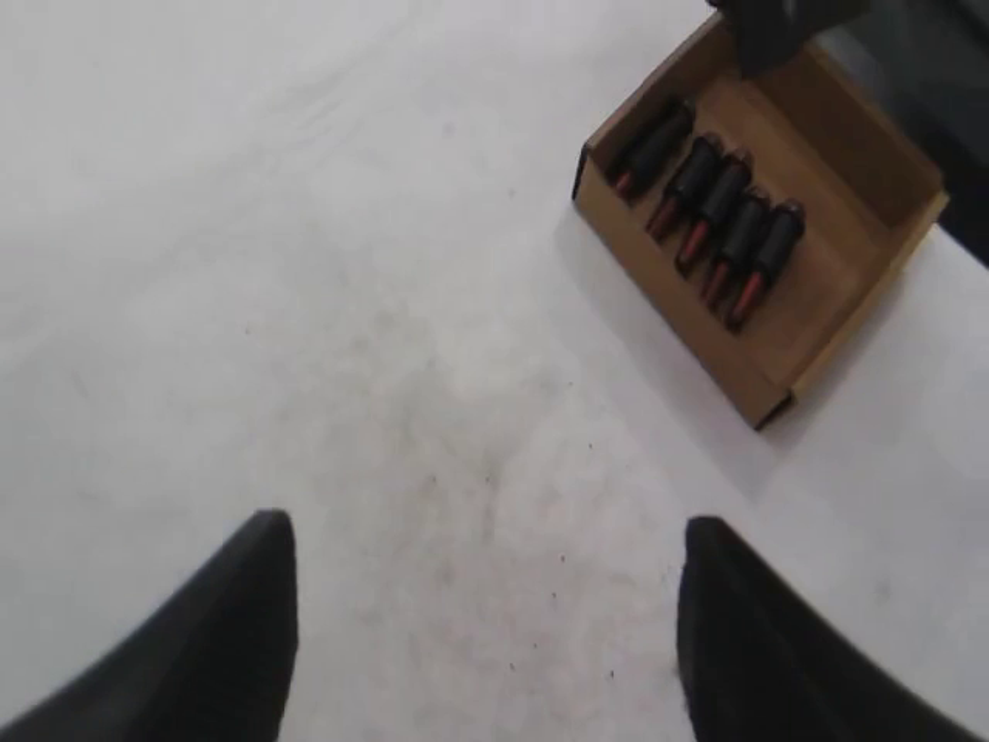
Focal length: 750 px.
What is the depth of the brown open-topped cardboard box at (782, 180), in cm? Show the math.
Physical size ≈ 16.4 cm
Opposite edges: (655, 305), (863, 101)
Size in pixels = √((863 − 655)² + (305 − 101)²) = 291 px
Depth = focal length × physical size ÷ size in pixels = 750 × 16.4 ÷ 291 = 42.3 cm
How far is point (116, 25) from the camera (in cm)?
43.2
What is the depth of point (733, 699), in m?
0.099
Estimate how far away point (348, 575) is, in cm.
32.7
